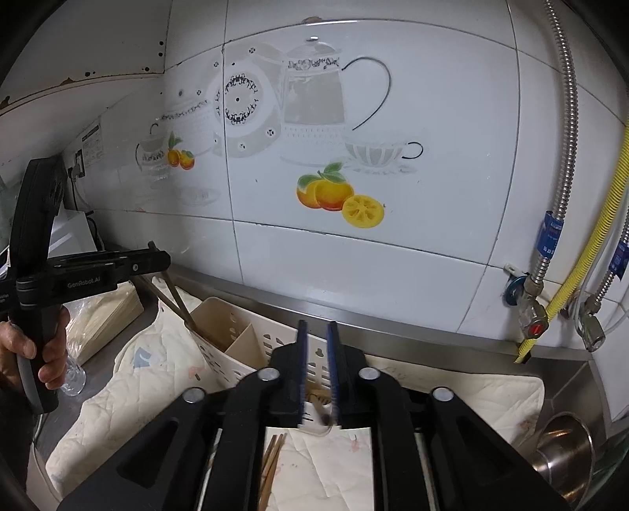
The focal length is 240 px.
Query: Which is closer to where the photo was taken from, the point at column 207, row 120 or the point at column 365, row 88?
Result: point at column 365, row 88
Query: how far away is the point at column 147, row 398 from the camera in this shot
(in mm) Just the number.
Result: 286
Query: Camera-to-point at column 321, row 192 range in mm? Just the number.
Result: 258
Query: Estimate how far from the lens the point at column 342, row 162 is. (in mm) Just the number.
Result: 233
